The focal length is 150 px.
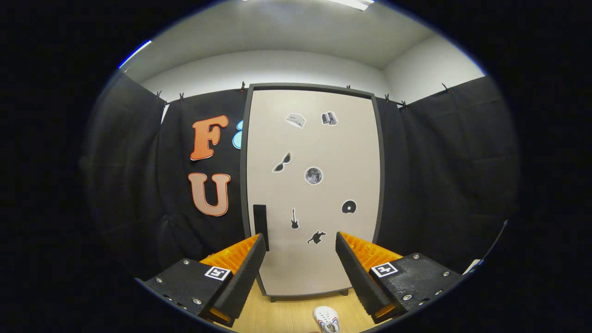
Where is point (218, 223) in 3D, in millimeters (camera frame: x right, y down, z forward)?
(-534, 383, 847)

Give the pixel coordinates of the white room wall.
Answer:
[286,70]

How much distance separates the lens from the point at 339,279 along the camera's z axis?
354mm

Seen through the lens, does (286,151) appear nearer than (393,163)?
Yes

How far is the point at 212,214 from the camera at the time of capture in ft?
2.76

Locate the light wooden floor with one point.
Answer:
[282, 312]

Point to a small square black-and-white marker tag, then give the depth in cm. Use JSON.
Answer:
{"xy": [218, 273], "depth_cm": 6.2}

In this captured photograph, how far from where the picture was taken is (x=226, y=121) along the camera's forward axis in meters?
0.88

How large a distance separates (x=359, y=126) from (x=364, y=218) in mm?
281

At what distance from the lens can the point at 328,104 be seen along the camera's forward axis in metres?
0.36

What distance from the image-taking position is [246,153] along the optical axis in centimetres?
33.3

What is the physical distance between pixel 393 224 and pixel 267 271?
3.437ft

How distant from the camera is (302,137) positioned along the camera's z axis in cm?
34.7

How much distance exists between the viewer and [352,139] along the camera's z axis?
1.184 feet

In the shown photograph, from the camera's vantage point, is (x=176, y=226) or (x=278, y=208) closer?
(x=278, y=208)

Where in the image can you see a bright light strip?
(354, 3)

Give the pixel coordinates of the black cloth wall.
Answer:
(444, 162)

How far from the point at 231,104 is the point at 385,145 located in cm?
122.4

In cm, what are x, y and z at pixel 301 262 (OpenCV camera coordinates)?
(0.5, 27.6, 33.9)

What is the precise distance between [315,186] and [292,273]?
294 millimetres

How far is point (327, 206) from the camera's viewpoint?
0.35 meters
